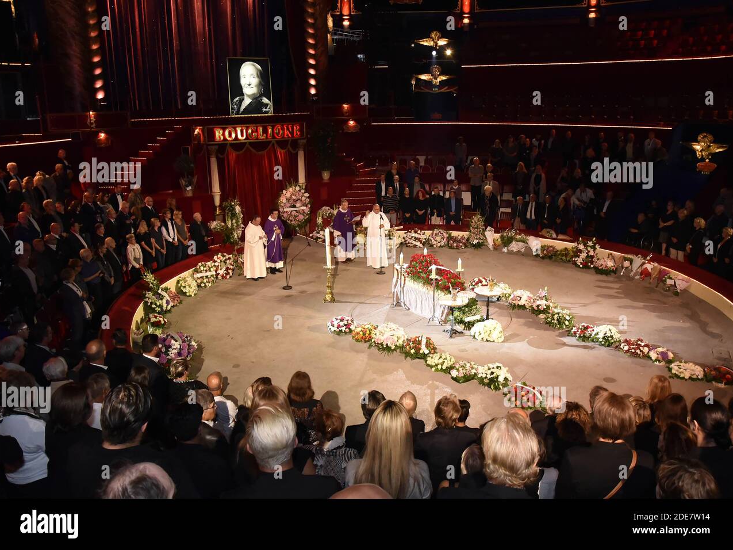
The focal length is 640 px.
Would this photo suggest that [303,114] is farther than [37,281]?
Yes

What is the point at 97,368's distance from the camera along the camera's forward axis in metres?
6.80

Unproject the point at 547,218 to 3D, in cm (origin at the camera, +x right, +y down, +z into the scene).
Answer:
(514, -161, 1811)

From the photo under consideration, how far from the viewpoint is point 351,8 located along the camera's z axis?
81.2 feet

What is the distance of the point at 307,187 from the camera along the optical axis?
814 inches

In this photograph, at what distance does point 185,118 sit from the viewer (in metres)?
18.5

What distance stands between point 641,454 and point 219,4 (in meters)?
20.6

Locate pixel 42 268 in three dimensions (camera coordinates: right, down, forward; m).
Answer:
(-5.16, -0.11, 10.15)

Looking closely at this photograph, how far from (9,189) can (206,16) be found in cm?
1091

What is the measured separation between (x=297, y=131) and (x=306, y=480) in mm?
18034

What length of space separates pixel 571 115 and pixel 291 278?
518 inches

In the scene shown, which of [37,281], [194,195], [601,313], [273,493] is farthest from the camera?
[194,195]

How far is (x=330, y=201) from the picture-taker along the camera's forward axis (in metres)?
21.3

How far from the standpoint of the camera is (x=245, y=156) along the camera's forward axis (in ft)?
63.5

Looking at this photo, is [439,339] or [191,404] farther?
[439,339]

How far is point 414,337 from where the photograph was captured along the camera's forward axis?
10.6 m

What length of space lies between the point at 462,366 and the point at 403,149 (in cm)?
1791

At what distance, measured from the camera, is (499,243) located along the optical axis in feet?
57.6

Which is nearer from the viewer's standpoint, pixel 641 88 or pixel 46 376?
pixel 46 376

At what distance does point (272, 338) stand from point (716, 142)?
13.4 metres

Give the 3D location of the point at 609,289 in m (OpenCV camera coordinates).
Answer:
(5.32, 0.32, 13.97)

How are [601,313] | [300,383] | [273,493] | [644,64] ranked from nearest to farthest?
1. [273,493]
2. [300,383]
3. [601,313]
4. [644,64]

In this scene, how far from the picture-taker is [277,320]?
12.1 meters
